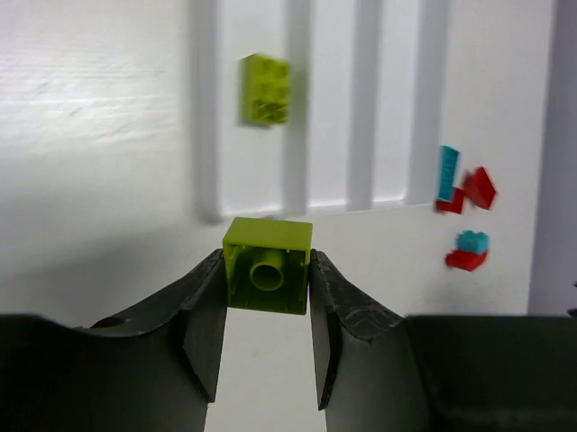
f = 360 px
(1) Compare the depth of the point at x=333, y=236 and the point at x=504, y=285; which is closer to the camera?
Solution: the point at x=333, y=236
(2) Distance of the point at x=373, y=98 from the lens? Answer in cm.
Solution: 35 centimetres
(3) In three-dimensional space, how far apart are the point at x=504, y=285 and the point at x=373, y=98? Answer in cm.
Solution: 49 centimetres
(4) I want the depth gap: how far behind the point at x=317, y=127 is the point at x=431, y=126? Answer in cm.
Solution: 7 centimetres
